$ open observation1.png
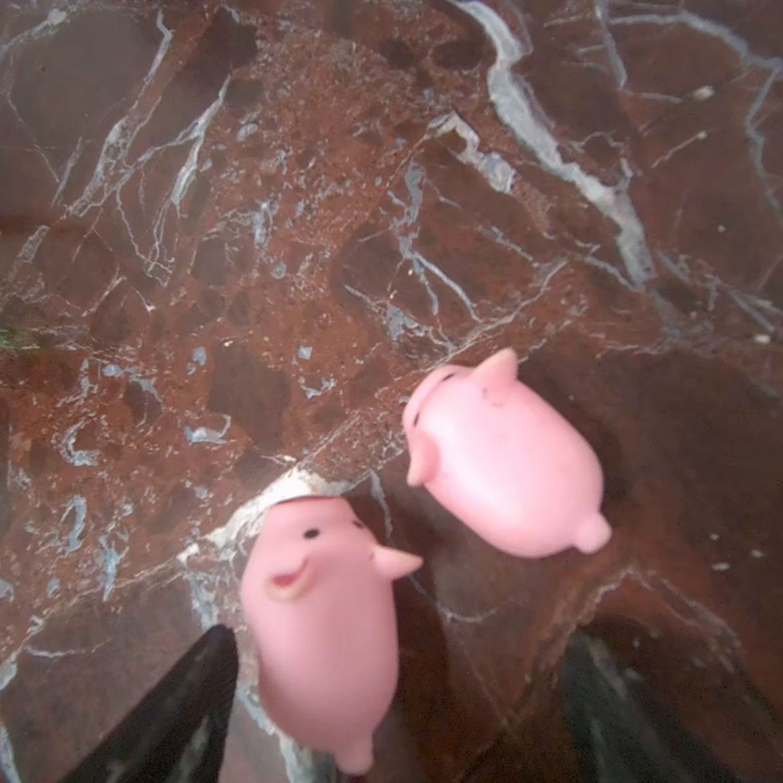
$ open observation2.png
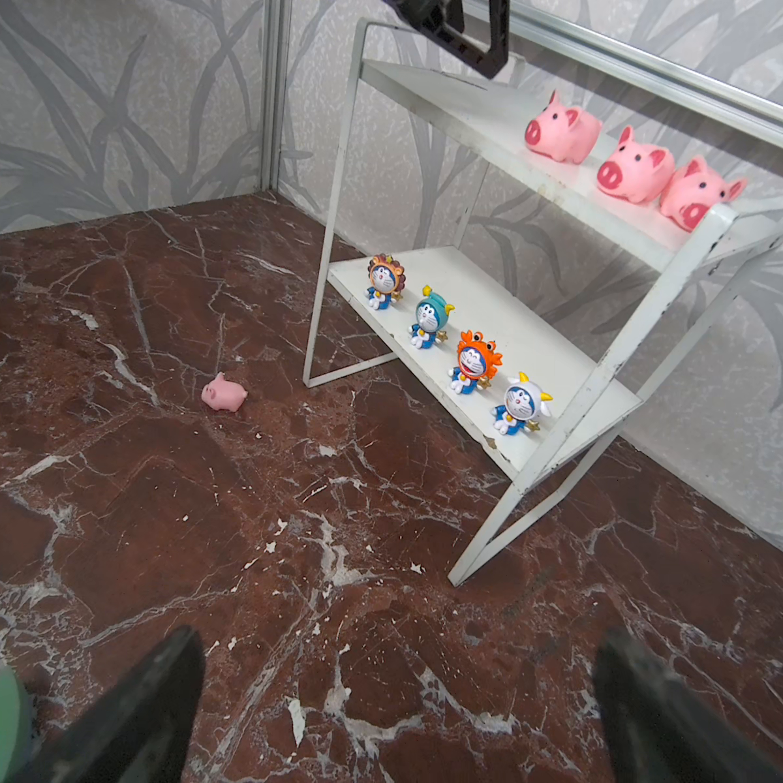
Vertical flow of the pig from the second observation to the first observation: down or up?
down

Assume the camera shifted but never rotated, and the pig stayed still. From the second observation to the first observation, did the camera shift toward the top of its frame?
yes

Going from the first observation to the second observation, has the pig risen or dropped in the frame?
risen

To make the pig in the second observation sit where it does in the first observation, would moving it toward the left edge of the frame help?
yes

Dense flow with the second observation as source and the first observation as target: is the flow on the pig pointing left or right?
left

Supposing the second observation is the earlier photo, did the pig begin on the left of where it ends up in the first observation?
no

